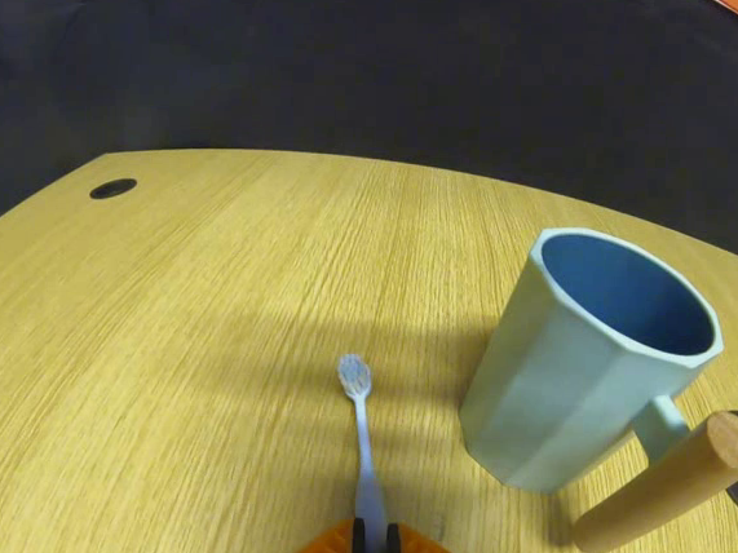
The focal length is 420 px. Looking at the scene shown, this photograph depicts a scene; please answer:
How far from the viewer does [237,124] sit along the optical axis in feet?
1.543

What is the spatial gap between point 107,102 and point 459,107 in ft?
1.498

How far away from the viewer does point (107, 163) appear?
482mm

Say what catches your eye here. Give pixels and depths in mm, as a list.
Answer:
- pale toothbrush (359, 421): 179 mm
- wooden handle (667, 482): 86 mm
- light blue cup (583, 362): 114 mm

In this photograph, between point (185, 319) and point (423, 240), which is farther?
point (423, 240)

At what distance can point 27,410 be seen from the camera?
16.4 centimetres

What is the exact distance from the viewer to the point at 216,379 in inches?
7.81

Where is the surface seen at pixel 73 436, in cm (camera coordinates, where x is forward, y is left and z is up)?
(15.6, 15.3, -8.3)

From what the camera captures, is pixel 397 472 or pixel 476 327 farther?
pixel 476 327

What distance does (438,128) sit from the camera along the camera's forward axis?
1.450ft

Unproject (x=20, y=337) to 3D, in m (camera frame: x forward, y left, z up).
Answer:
(0.208, 0.242, -0.032)

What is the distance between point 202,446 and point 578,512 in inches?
7.19

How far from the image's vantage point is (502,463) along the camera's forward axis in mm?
155

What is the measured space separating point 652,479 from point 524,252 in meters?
0.265

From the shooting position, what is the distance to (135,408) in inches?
6.95

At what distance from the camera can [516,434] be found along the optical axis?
145 millimetres

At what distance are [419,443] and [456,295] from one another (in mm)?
129

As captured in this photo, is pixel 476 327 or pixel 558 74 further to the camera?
pixel 558 74
